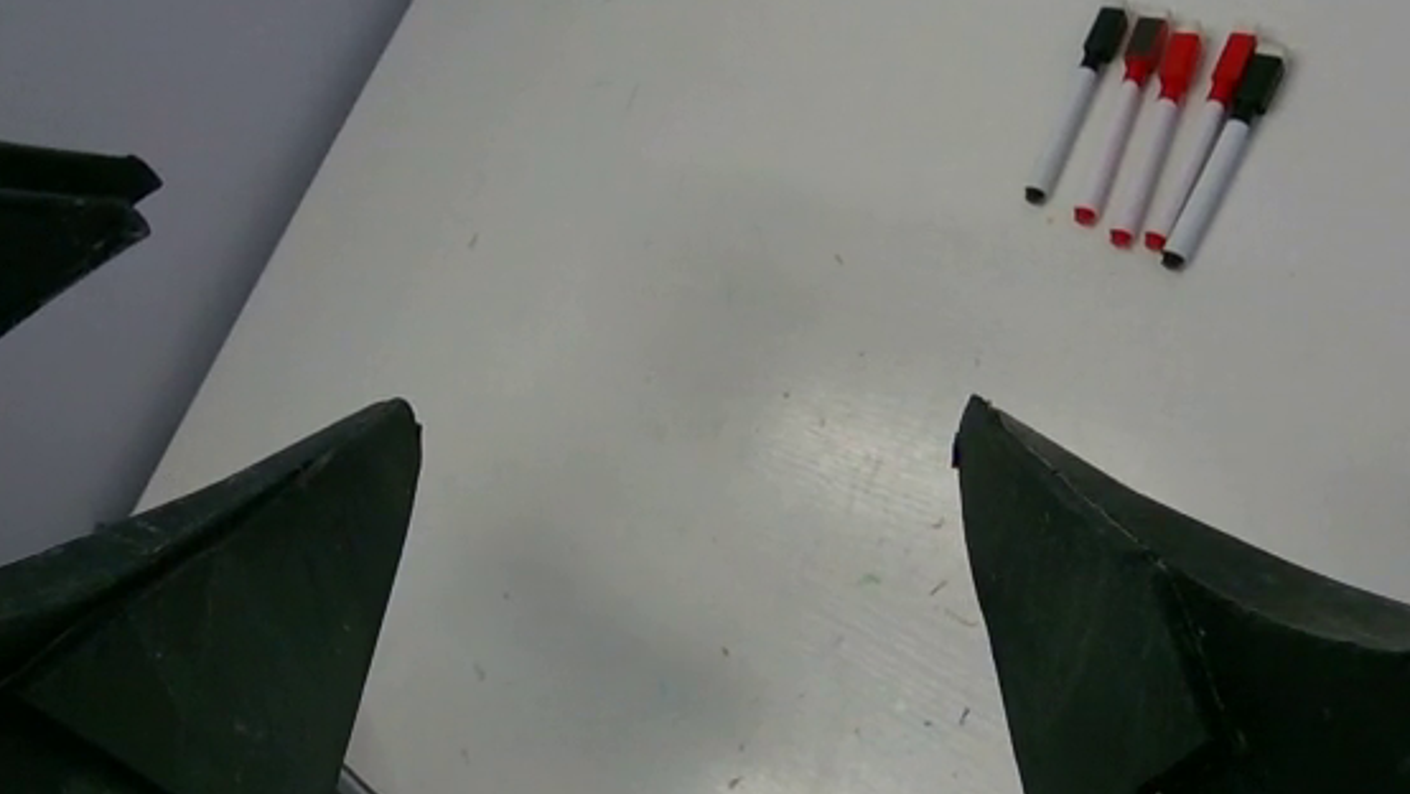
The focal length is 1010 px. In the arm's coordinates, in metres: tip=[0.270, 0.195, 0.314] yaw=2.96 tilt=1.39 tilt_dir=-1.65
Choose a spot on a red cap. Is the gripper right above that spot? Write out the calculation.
Red cap: pixel (1238, 49)
Where the gripper would land: (1124, 678)
Offset right in the image ~ 0.099 m
Offset up in the image ~ 0.256 m
Image right, in the arm's axes = (cos(yaw), sin(yaw)) = (cos(2.96), sin(2.96)) = (-0.984, 0.181)
Image up, in the arm's axes = (-sin(yaw), cos(yaw)) = (-0.181, -0.984)
Move = offset right * image right + offset up * image up = 0.099 * (-0.984, 0.181) + 0.256 * (-0.181, -0.984) = (-0.144, -0.234) m
New position = tip + move = (0.270, 0.195) + (-0.144, -0.234) = (0.126, -0.039) m
Distance to move = sqrt((-0.144)**2 + (-0.234)**2) = 0.275 m
Lined up (within 0.02 m)? 0.275 >= 0.02, so no
